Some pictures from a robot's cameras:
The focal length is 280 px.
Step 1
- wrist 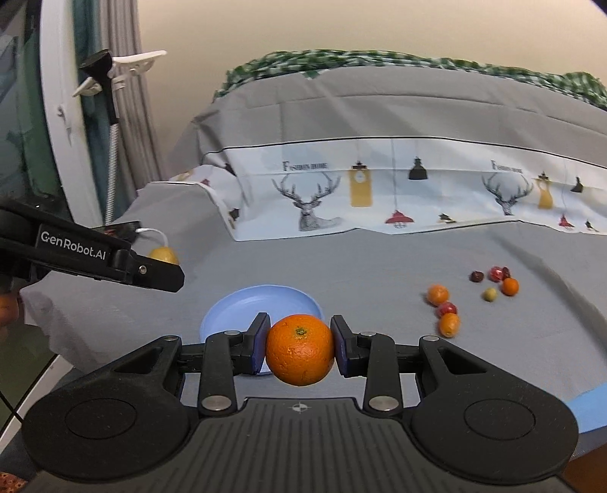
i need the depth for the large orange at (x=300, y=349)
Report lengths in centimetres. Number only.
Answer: 10.9
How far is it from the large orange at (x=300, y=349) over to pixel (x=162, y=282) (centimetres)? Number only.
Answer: 10.0
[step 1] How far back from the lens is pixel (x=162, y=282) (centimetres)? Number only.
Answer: 15.9
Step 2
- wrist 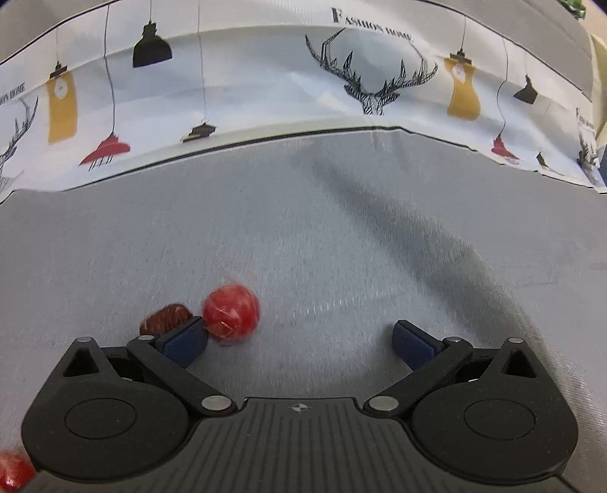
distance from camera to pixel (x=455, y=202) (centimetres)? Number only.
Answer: 21.4
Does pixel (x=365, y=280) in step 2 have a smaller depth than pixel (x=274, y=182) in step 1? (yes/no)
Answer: yes
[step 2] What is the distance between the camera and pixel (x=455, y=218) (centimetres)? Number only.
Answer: 19.4
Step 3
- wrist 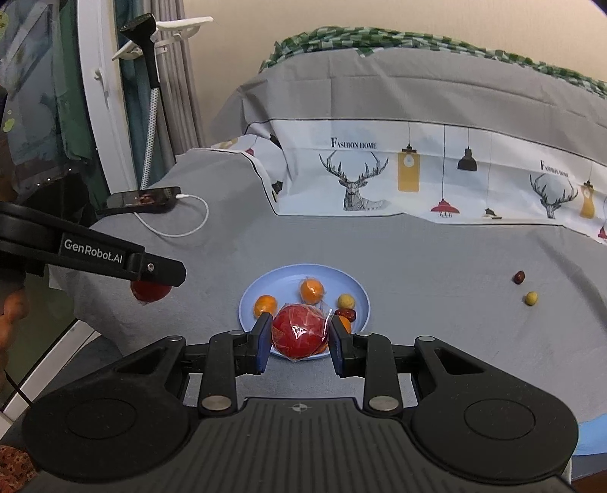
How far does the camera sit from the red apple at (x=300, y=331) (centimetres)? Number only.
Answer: 12.2
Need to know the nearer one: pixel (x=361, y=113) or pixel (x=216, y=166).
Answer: pixel (x=216, y=166)
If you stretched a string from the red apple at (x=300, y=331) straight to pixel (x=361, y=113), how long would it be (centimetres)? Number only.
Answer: 71.3
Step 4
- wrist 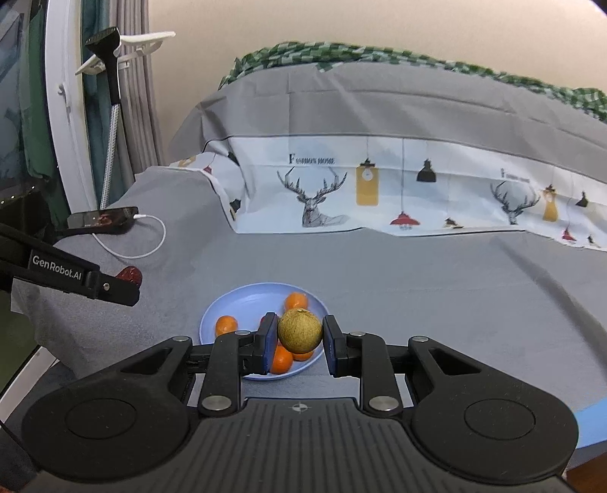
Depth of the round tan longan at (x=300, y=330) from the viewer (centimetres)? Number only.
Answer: 12.1
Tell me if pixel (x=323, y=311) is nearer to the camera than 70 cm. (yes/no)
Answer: yes
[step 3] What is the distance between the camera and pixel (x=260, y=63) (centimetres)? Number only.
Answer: 85.1
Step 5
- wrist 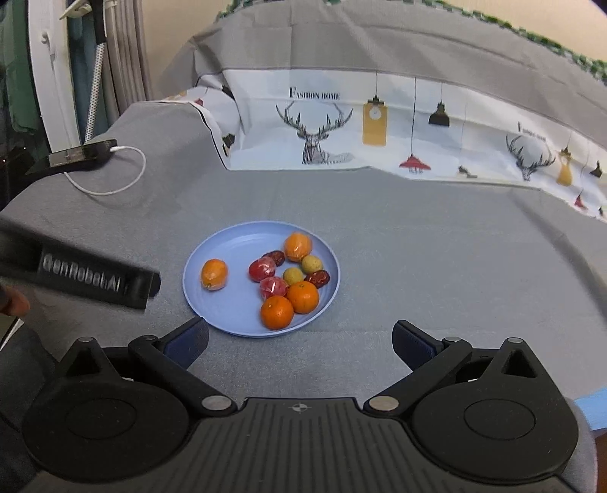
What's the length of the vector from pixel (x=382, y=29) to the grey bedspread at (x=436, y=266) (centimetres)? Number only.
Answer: 57.1
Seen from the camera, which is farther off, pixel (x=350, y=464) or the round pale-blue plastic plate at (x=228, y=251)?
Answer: round pale-blue plastic plate at (x=228, y=251)
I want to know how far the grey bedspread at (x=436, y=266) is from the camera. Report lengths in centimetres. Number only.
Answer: 38.4
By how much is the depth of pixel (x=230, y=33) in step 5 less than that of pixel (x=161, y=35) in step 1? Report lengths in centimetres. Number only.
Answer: 23.1
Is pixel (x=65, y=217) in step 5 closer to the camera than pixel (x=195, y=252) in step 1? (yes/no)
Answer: yes
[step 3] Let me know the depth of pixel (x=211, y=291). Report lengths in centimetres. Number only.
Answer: 42.6
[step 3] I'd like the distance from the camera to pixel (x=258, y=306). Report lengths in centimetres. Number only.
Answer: 41.2
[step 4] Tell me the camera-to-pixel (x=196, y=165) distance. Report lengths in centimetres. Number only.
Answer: 69.9
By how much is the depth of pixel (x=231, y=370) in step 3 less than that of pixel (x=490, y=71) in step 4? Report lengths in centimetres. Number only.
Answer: 55.1
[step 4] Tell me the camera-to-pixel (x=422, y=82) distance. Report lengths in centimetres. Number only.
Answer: 61.8
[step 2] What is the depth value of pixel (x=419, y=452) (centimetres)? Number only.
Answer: 4.1
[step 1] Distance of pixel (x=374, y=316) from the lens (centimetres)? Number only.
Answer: 45.5
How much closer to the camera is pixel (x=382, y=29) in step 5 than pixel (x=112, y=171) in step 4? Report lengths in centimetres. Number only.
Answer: 28.4
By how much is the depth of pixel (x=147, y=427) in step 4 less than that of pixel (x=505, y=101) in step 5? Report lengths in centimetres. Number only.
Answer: 46.5
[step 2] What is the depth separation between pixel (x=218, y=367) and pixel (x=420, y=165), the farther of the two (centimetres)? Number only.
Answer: 12.9
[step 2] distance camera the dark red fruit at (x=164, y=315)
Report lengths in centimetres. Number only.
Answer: 12.5
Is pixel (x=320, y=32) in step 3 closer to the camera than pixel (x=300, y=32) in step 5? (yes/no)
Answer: no
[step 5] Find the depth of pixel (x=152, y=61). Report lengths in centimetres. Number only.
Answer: 78.8
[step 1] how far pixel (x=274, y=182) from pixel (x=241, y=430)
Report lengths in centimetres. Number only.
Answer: 77.0
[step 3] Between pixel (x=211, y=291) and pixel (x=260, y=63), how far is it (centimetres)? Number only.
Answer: 85.9
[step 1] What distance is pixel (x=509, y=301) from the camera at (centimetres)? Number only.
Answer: 42.1
